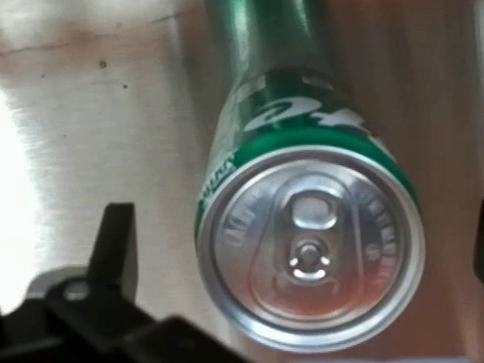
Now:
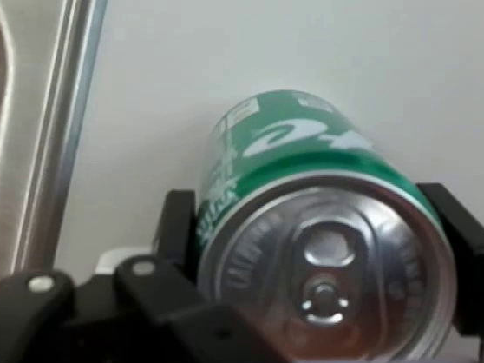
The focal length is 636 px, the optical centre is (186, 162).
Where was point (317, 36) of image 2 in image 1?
out of view
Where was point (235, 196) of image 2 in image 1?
moved
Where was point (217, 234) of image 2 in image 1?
moved
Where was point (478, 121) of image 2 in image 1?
out of view
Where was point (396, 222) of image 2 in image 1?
moved
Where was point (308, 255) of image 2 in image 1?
moved
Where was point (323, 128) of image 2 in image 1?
moved
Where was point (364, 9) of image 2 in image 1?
out of view
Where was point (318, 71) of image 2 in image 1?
out of view
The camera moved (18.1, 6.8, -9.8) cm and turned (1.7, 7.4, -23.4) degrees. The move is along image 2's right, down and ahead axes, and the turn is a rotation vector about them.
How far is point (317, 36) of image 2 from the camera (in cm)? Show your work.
In image 1: out of view, so can't triangulate
Estimated depth ≈ 22.8 cm
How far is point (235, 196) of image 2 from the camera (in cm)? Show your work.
In image 1: it moved, so can't triangulate
Estimated depth ≈ 13.9 cm
